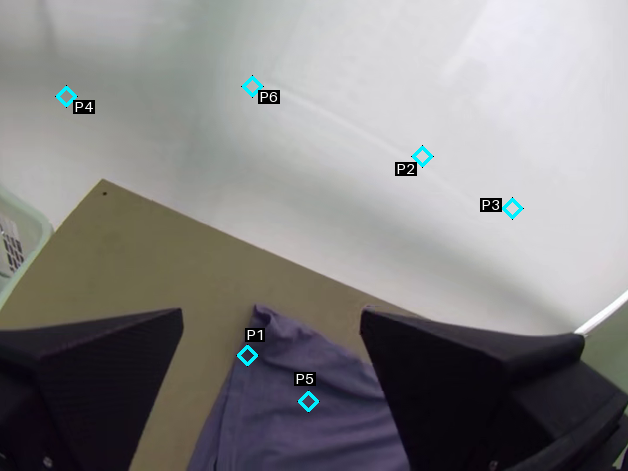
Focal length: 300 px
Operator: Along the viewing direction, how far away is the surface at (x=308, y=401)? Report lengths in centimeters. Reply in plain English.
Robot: Close to 32.0 centimeters.
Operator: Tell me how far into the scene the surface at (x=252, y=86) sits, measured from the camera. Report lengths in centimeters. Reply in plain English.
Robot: Around 32.9 centimeters.
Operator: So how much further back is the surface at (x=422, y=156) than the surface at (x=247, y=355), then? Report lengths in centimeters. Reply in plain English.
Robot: The surface at (x=422, y=156) sits 5.9 centimeters further back.
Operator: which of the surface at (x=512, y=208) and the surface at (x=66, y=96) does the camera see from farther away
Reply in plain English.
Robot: The surface at (x=512, y=208) is further away.
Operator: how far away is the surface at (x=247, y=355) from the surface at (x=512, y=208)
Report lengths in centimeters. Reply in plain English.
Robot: Best guess: 47.1 centimeters.
